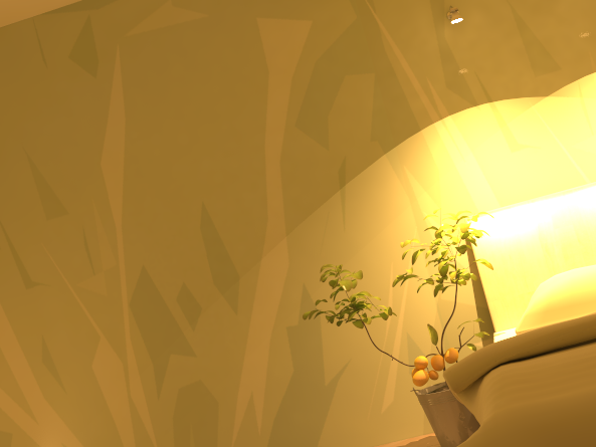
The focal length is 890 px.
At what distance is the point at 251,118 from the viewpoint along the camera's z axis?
4.18 m

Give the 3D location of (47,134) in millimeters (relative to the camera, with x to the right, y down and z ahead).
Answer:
(-1215, -435, 4396)

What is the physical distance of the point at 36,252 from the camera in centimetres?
439

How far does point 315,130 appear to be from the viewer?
412 cm

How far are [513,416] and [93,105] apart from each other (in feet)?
10.4

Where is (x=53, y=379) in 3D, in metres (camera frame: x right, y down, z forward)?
(-1.18, 0.75, 4.36)

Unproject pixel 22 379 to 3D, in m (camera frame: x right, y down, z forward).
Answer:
(-1.33, 0.76, 4.39)

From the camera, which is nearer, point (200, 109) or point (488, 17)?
point (488, 17)

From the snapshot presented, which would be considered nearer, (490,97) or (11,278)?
(490,97)

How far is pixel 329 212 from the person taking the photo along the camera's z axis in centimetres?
410

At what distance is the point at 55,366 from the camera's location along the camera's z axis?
4353mm

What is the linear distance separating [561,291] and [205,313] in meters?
1.71

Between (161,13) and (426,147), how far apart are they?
1424 mm

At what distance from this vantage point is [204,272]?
421cm

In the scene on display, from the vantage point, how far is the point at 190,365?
4215mm

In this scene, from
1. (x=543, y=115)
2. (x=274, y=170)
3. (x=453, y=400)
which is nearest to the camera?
(x=453, y=400)

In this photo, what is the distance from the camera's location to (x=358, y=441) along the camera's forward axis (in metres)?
4.04

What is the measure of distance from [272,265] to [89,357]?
100 centimetres

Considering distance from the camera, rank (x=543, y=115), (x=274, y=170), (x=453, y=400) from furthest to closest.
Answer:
(x=274, y=170), (x=543, y=115), (x=453, y=400)

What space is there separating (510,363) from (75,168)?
8.70ft

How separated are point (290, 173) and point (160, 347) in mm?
1031

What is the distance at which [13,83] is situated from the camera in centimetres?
444

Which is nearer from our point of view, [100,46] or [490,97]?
[490,97]
